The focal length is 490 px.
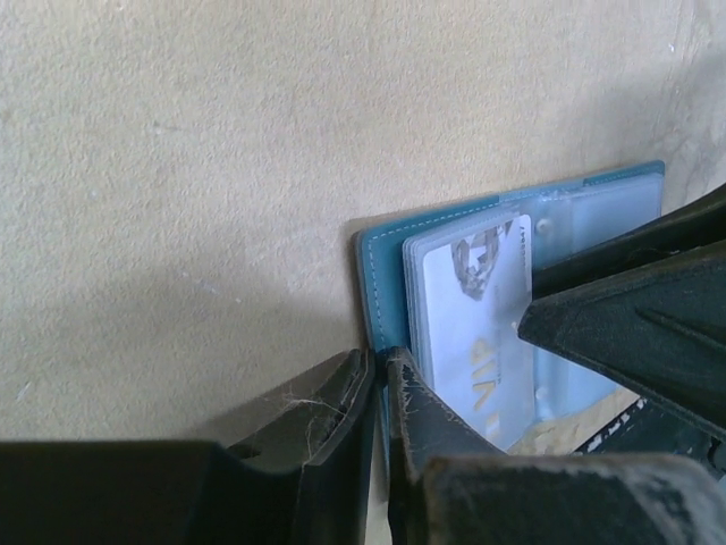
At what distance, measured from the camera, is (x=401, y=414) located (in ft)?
0.292

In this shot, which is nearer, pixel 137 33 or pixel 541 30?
pixel 137 33

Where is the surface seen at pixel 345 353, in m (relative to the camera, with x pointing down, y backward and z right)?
(0.025, -0.149, -0.005)

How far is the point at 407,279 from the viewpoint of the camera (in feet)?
0.482

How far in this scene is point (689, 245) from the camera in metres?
0.155

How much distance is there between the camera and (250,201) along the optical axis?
12.5 centimetres

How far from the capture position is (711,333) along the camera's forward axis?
0.128 metres

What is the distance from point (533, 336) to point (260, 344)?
0.274ft

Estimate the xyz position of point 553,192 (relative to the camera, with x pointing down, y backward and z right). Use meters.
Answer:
(-0.030, -0.176, 0.071)

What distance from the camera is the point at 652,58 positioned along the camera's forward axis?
0.195 m

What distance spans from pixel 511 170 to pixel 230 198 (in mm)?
97

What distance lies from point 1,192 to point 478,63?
127 mm

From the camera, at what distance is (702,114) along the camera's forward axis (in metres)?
0.224

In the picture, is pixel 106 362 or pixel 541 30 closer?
pixel 106 362

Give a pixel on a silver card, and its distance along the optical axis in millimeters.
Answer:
(479,307), 158 millimeters

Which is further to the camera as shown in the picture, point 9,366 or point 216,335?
point 216,335

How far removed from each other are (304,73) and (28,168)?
63mm

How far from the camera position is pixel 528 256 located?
6.62 inches
